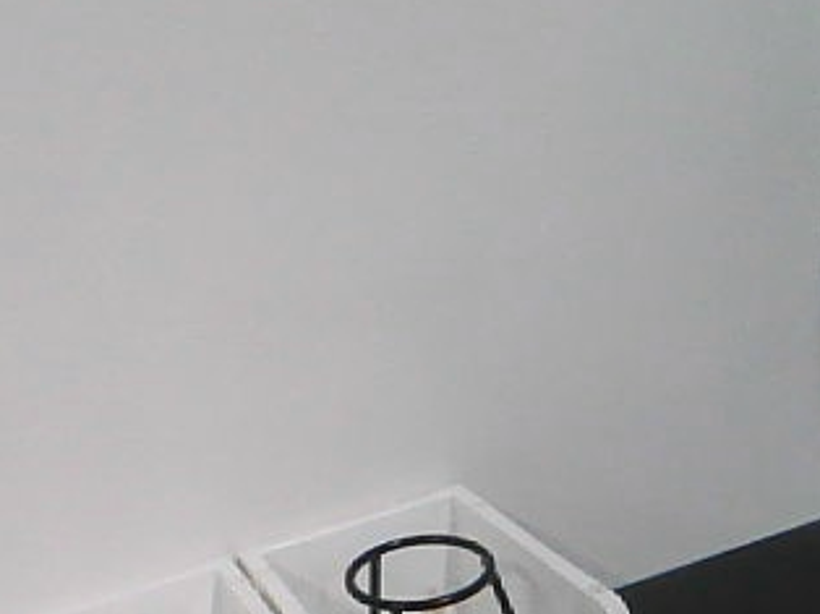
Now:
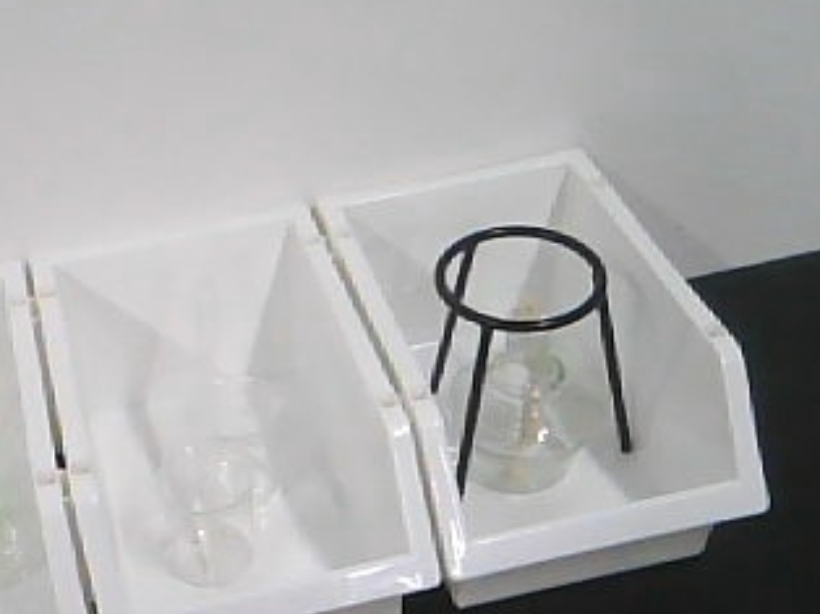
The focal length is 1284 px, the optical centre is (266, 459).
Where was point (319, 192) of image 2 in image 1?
[240, 545]
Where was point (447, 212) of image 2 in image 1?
[356, 550]
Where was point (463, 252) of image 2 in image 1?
[369, 563]
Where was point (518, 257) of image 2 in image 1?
[419, 564]
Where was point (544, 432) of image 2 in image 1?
out of view
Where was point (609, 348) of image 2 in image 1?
out of view
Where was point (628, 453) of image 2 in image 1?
out of view
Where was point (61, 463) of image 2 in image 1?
out of view
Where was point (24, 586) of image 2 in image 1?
out of view
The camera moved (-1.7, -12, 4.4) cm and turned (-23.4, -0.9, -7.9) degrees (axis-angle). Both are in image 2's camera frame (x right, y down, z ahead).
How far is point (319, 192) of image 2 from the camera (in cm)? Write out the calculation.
Match in image 1: (240, 545)
Lens distortion: small
Without the rotation = (240, 545) rotated by (23.4, 0.9, 7.9) degrees = (285, 1)
Shift in y = 1 - 192 = -191 px
Pixels from centre = 1 - 459 = -458 px
Depth = (focal length * move down - pixels from centre * move ahead) / shift = (1284 * (-12) - (-458) * 4.4) / (-191) = (-15408 - (-2015.2)) / (-191) = -13392.8 / (-191) = 70.1 cm
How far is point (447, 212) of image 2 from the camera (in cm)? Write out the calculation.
Match in image 1: (356, 550)
Lens distortion: small
Without the rotation = (356, 550) rotated by (23.4, 0.9, 7.9) degrees = (406, 24)
Shift in y = 24 - 212 = -188 px
Pixels from centre = 24 - 459 = -435 px
Depth = (focal length * move down - pixels from centre * move ahead) / shift = (1284 * (-12) - (-435) * 4.4) / (-188) = (-15408 - (-1914)) / (-188) = -13494 / (-188) = 71.8 cm
